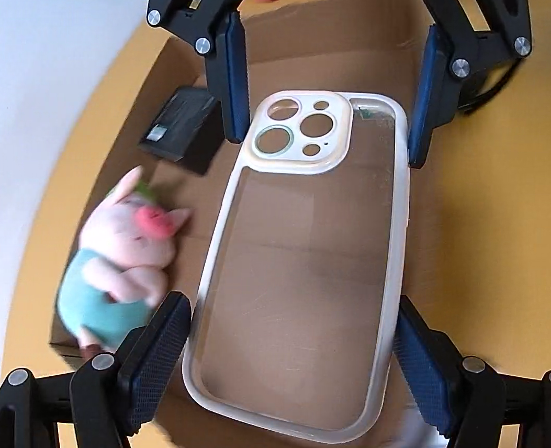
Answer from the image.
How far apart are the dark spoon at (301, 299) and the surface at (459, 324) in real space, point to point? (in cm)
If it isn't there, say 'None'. None
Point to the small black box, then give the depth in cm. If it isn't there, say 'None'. (182, 128), 37.3 cm
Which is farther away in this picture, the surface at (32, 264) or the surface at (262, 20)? the surface at (32, 264)
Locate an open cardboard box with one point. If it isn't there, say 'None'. (334, 34)
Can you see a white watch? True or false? false
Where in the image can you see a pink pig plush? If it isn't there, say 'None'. (125, 264)
